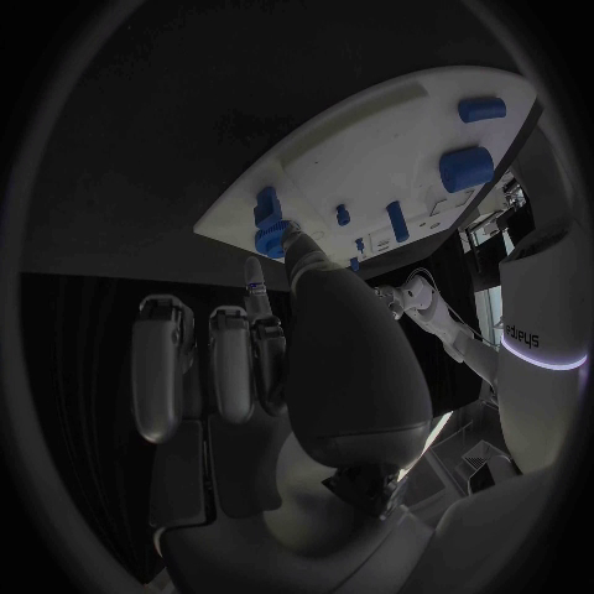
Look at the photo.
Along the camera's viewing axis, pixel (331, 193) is 138 mm out.
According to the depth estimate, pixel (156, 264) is 197 mm from the camera.
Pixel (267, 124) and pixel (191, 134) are 52 mm apart.
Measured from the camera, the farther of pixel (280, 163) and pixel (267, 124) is pixel (280, 163).
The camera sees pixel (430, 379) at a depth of 1016 mm.
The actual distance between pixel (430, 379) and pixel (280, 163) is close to 1569 mm.
